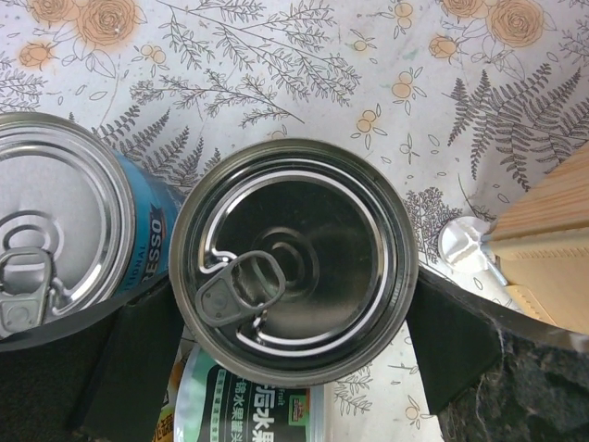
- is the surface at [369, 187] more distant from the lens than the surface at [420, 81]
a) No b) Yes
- a
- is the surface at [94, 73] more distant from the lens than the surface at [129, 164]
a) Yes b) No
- a
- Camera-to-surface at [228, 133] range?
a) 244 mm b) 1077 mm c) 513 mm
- a
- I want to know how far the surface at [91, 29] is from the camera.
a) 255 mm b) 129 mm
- a
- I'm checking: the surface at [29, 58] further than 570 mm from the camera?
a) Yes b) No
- b
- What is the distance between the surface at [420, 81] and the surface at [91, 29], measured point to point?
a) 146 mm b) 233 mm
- b
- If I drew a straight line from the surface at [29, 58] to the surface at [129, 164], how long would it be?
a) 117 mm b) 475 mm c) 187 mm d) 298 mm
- c
